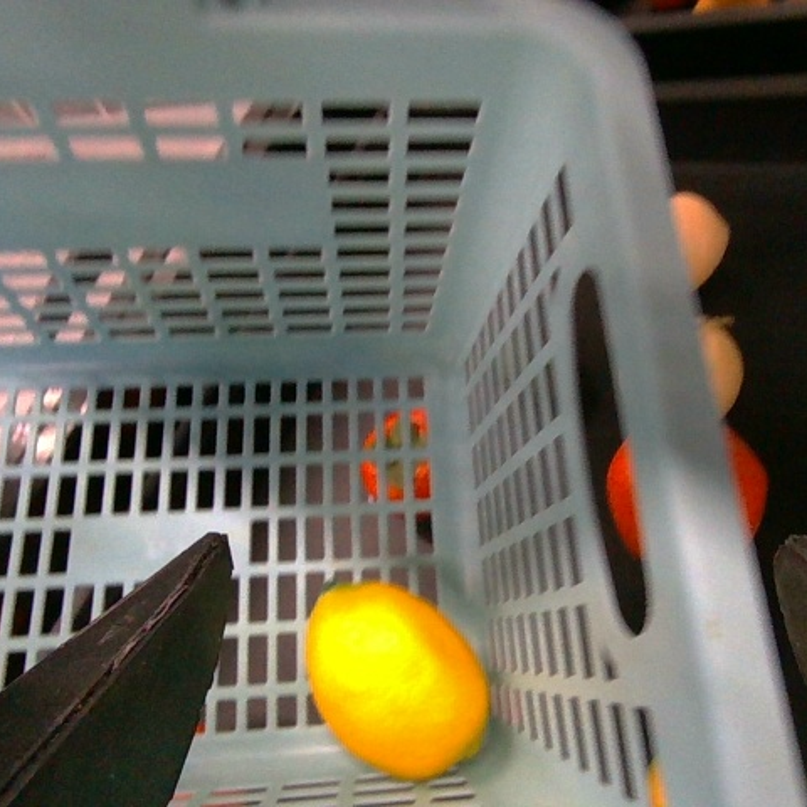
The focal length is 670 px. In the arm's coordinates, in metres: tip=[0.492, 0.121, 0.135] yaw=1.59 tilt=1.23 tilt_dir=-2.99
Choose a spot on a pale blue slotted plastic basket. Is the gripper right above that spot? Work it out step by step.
Pale blue slotted plastic basket: at (698, 505)
Going straight down, the gripper lands at: (610, 752)
Offset right in the picture ≈ 0.035 m
Offset up in the picture ≈ 0.034 m
Picture right, in the arm's axes = (cos(yaw), sin(yaw)) = (cos(1.59), sin(1.59)) = (-0.019, 1.000)
Picture up, in the arm's axes = (-sin(yaw), cos(yaw)) = (-1.000, -0.019)
Move = offset right · picture right + offset up · picture up = 0.035 · (-0.019, 1.000) + 0.034 · (-1.000, -0.019) = (-0.035, 0.034) m
New position = tip + move = (0.492, 0.121) + (-0.035, 0.034) = (0.457, 0.155) m
Length of the move = √((-0.035)² + 0.034²) = 0.049 m
Lined up (within 0.02 m)? 0.049 ≥ 0.02, so no
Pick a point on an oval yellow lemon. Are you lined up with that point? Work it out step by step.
Oval yellow lemon: at (397, 680)
Going straight down, the gripper lands at: (610, 752)
Offset right in the picture ≈ -0.082 m
Offset up in the picture ≈ 0.039 m
Picture right, in the arm's axes = (cos(yaw), sin(yaw)) = (cos(1.59), sin(1.59)) = (-0.019, 1.000)
Picture up, in the arm's axes = (-sin(yaw), cos(yaw)) = (-1.000, -0.019)
Move = offset right · picture right + offset up · picture up = -0.082 · (-0.019, 1.000) + 0.039 · (-1.000, -0.019) = (-0.037, -0.083) m
New position = tip + move = (0.492, 0.121) + (-0.037, -0.083) = (0.455, 0.038) m
Length of the move = √((-0.037)² + (-0.083)²) = 0.091 m
Lined up (within 0.02 m)? 0.091 ≥ 0.02, so no
